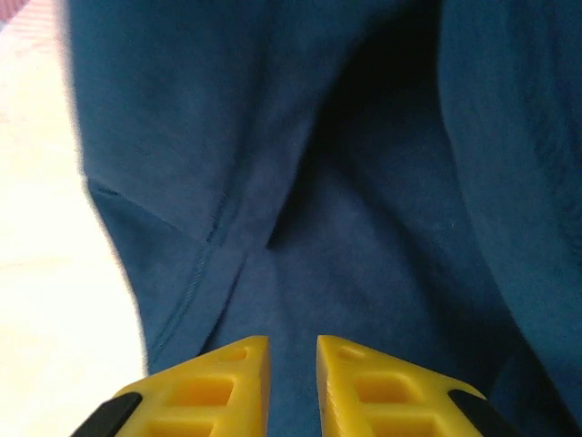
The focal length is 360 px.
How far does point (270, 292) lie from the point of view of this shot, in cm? ~16.2 cm
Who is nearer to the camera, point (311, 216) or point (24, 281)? point (311, 216)
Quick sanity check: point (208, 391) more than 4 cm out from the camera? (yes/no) yes
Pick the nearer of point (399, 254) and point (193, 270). point (399, 254)
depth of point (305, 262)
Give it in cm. ~16.1 cm
